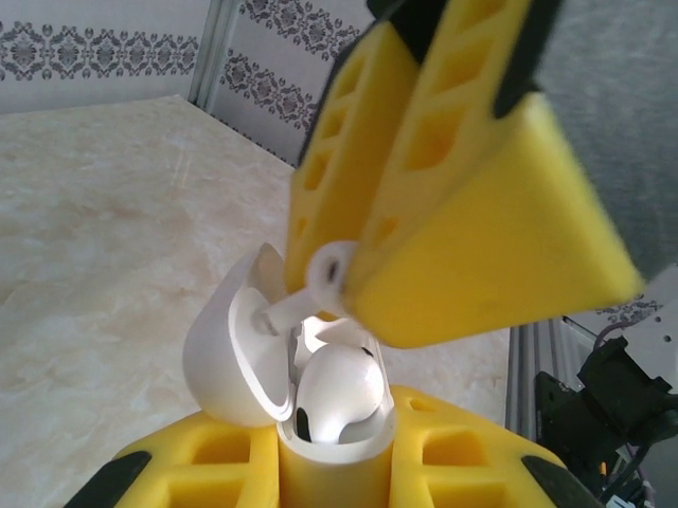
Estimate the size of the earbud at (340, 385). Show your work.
Physical size ≈ 1.6 cm
Endpoints: (340, 344), (340, 437)
Size in the image = 437 − 344 = 93 px
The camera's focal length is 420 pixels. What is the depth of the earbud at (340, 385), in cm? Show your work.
Depth = focal length × physical size / size in the image = 420 × 1.6 / 93 = 7.2 cm
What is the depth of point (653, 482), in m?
0.490
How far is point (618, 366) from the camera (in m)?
0.398
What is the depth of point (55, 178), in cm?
46.3
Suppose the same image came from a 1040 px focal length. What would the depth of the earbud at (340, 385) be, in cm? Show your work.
Depth = focal length × physical size / size in the image = 1040 × 1.6 / 93 = 17.9 cm
